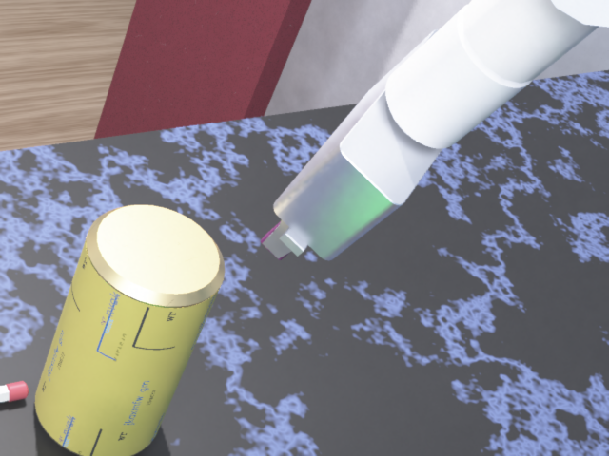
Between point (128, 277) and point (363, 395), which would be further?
point (363, 395)

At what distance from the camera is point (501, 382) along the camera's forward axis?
2.506 ft

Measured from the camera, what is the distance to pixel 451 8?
178.4cm

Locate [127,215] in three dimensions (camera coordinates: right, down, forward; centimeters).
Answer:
(-8.3, -0.6, 56.9)

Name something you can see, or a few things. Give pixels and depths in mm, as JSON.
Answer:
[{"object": "can", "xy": [127, 330], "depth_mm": 548}]

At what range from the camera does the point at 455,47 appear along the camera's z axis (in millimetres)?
487

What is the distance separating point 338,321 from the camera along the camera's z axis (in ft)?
2.469

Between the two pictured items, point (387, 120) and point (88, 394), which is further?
point (88, 394)

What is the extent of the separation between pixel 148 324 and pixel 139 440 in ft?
0.297

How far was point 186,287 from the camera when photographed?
0.547 m

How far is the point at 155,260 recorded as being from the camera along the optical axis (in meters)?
0.553

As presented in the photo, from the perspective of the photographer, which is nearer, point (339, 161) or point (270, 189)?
point (339, 161)

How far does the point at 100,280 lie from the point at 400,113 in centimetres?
15.2

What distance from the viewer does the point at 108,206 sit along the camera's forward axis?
29.78 inches

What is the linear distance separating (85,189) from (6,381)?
16.9 centimetres

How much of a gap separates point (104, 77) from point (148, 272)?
178.5 cm

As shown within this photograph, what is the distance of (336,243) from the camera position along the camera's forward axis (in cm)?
52.8

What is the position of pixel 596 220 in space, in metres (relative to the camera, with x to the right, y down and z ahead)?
(0.226, -0.006, 0.942)
